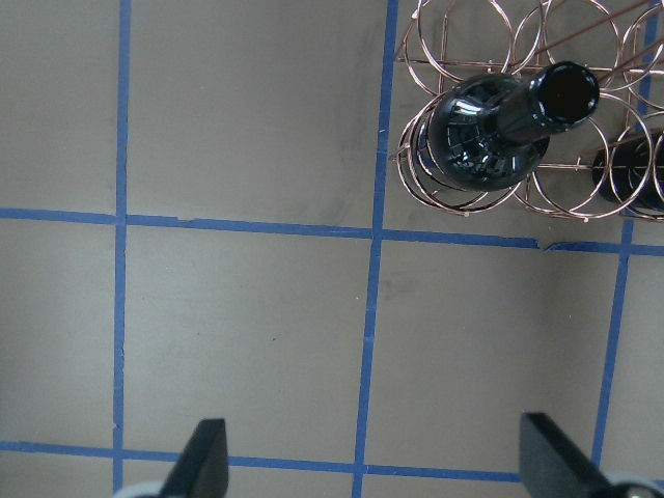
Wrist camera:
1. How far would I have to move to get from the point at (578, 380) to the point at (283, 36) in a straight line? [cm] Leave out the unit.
43.5
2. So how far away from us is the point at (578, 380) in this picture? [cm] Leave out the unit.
47.4
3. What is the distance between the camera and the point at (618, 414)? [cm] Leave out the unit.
47.8
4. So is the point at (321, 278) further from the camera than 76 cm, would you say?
Nope
